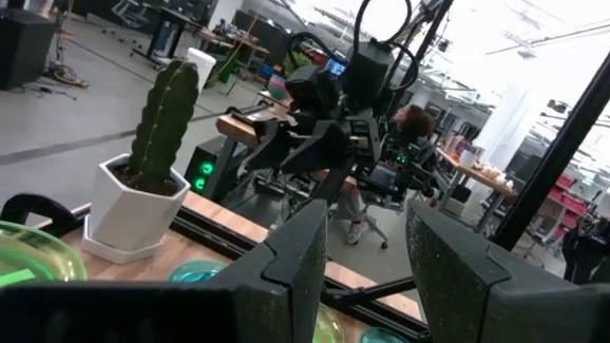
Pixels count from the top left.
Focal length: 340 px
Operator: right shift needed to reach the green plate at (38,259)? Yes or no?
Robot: No.
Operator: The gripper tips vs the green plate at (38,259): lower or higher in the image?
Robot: Higher.
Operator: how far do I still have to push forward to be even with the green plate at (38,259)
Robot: Roughly 154 millimeters.
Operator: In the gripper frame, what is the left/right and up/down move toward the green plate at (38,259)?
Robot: 279 millimeters to the left, then 134 millimeters down.
